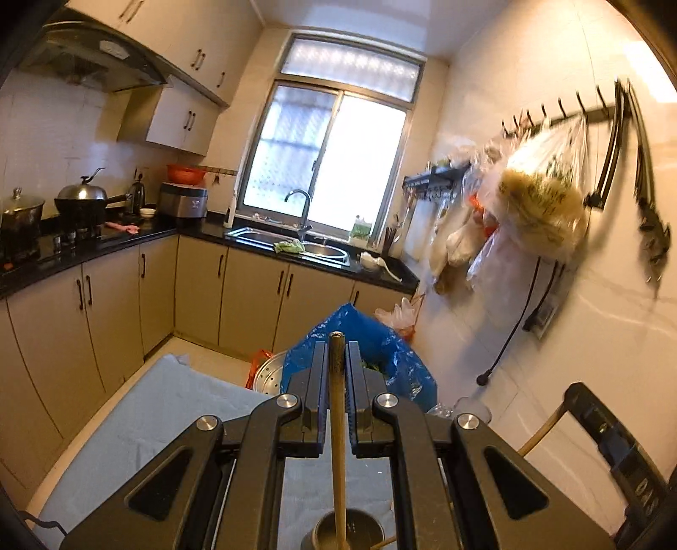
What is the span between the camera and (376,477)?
0.37 metres

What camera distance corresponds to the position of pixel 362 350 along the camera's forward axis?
80.3 centimetres

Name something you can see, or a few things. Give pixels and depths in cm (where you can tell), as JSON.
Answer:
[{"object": "blue plastic bag", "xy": [381, 338], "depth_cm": 79.5}, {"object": "window", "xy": [330, 148]}, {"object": "round metal holder", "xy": [326, 534]}, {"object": "sink", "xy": [313, 250]}]

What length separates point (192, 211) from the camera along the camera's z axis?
4.340 ft

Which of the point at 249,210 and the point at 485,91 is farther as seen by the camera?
the point at 249,210

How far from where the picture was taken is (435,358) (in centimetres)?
96.5

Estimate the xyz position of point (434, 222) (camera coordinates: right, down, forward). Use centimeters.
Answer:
(53.1, -32.8, 133.0)

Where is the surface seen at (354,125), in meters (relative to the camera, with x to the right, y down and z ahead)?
(0.133, -1.215, 1.749)

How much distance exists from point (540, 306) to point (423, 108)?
1.82 meters

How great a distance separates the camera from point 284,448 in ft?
0.22

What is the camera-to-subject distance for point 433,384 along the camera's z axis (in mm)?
721

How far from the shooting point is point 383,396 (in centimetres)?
8.1

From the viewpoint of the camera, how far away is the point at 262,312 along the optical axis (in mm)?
1466

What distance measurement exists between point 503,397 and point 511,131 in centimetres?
85.6

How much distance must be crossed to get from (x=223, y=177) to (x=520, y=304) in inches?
78.54

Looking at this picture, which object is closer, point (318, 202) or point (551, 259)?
point (551, 259)

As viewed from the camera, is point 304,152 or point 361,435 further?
point 304,152

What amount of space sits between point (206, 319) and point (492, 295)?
5.088ft
